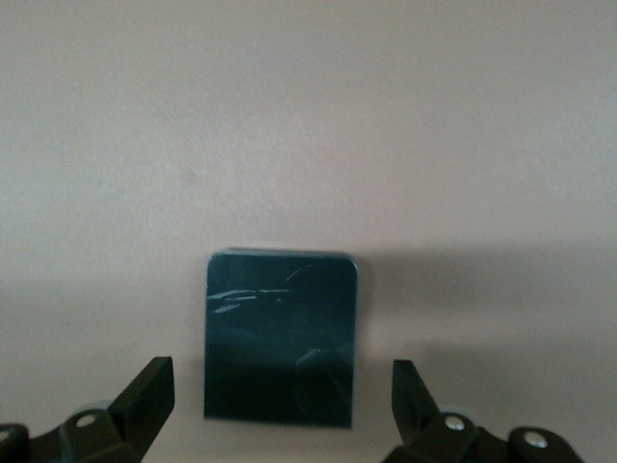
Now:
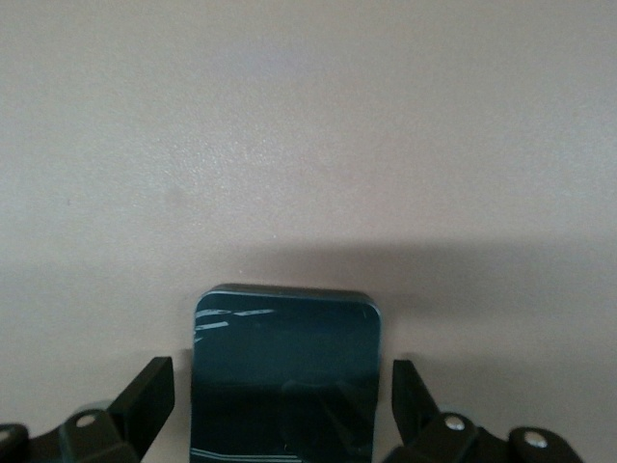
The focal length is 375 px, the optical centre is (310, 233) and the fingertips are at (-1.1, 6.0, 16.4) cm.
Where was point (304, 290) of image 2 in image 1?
[296, 251]
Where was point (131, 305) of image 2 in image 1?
[153, 268]
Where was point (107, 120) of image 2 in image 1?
[131, 114]
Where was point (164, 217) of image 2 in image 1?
[179, 194]
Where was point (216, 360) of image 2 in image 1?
[225, 322]
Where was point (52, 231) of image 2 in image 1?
[88, 207]
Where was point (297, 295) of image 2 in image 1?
[290, 254]
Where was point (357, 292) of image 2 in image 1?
[340, 252]
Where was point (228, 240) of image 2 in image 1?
[232, 212]
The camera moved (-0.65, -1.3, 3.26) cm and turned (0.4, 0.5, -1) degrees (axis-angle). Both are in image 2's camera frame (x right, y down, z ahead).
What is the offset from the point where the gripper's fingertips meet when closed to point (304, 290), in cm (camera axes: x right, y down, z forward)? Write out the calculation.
Match in image 1: (296, 251)
Lens distortion: small
With the camera's turn undone = (296, 251) rotated by (-0.4, -0.5, 1) degrees = (292, 253)
Disparity in y = 253 - 290 = -37 px
Pixels from centre = 253 - 233 = 20 px
Depth = (focal length * move down - pixels from centre * move ahead) / disparity = (375 * (-1.3) - 20 * 3.26) / (-37) = (-487.5 - 65.2) / (-37) = -552.7 / (-37) = 14.9 cm
Right of the camera = (x - centre x) * depth / focal length = (304 - 310) * 14.9 / 375 = -0.2 cm
Down from the camera = (y - centre y) * depth / focal length = (290 - 233) * 14.9 / 375 = 2.3 cm
From the fingertips = (right, down, depth) - fingertips = (-0.2, 2.3, 14.9) - (-1.1, 6.0, 16.4) = (0.9, -3.7, -1.5) cm
If I closed now, would that point be between the fingertips? no
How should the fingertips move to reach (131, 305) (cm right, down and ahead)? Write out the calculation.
Match in image 1: (153, 268)
Lens distortion: small
With the camera's turn undone = (153, 268) rotated by (-0.4, -0.5, 1) degrees = (148, 268)
Disparity in y = 268 - 305 = -37 px
Pixels from centre = 268 - 233 = 35 px
Depth = (focal length * move down - pixels from centre * move ahead) / disparity = (375 * (-1.3) - 35 * 3.26) / (-37) = (-487.5 - 114.1) / (-37) = -601.6 / (-37) = 16.3 cm
Right of the camera = (x - centre x) * depth / focal length = (131 - 310) * 16.3 / 375 = -7.8 cm
Down from the camera = (y - centre y) * depth / focal length = (305 - 233) * 16.3 / 375 = 3.1 cm
From the fingertips = (right, down, depth) - fingertips = (-7.8, 3.1, 16.3) - (-1.1, 6.0, 16.4) = (-6.7, -2.9, -0.1) cm
If I closed now, would that point be between the fingertips? no
